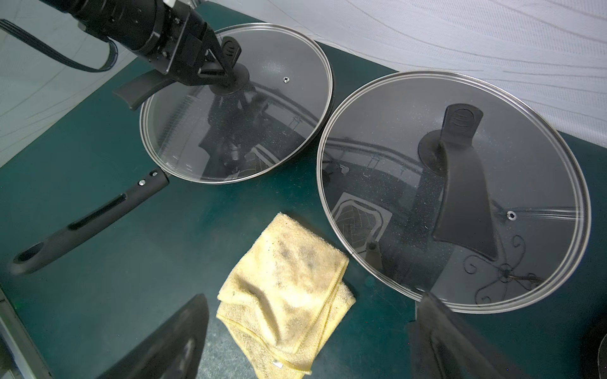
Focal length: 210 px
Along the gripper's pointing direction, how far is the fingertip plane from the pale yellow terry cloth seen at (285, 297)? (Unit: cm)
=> 13.8 centimetres along the approach axis.
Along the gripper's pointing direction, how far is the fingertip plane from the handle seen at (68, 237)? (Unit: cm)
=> 13.5 centimetres along the approach axis.
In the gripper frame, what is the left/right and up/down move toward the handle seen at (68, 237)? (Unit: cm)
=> Aligning the claw with the handle seen at (68, 237) in the gripper's own frame takes 28.5 centimetres left and 7.5 centimetres down.
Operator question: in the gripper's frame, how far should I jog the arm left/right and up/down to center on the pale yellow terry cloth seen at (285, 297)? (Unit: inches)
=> The sideways and vertical offset from the gripper's axis to the pale yellow terry cloth seen at (285, 297) is 1.3 inches left and 6.9 inches down.
